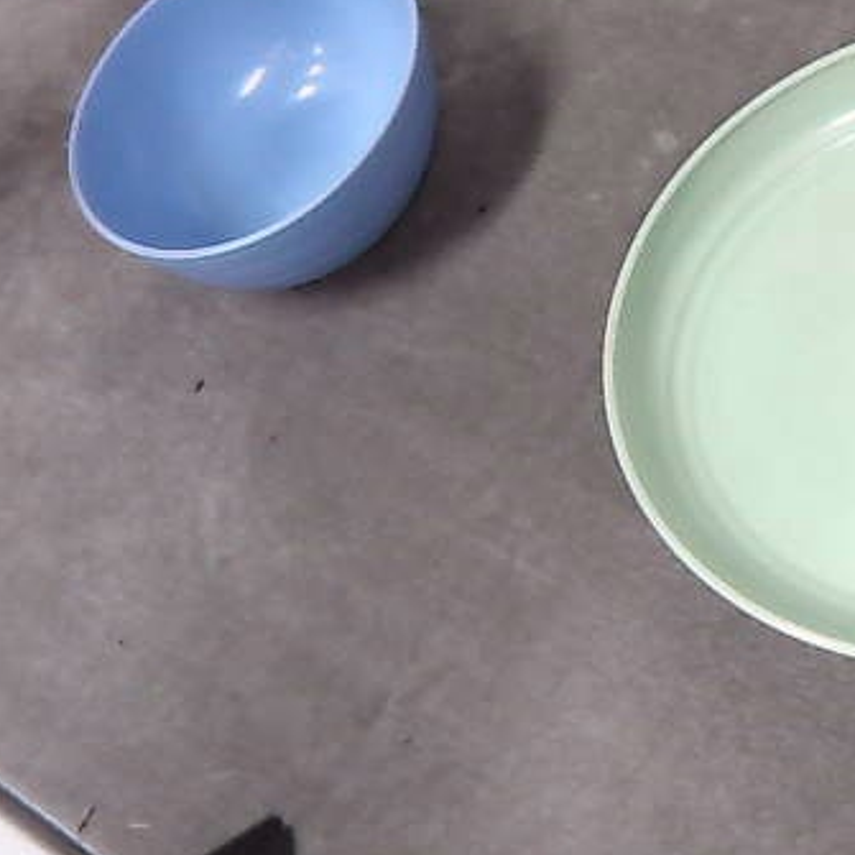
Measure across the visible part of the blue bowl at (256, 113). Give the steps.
Physical size ≈ 13.2 cm
Edge pixels: (72, 127), (432, 127)
Apparent size = 432 - 72 = 360 px
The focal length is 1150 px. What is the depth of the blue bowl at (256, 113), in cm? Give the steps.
Distance from the camera = focal length · physical size / apparent size = 1150 · 13.2 / 360 = 42.2 cm
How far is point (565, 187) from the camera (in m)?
0.401
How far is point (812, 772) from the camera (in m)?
0.308
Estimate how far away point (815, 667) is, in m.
0.317
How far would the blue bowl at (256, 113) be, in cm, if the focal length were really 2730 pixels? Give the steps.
Distance from the camera = focal length · physical size / apparent size = 2730 · 13.2 / 360 = 100.1 cm
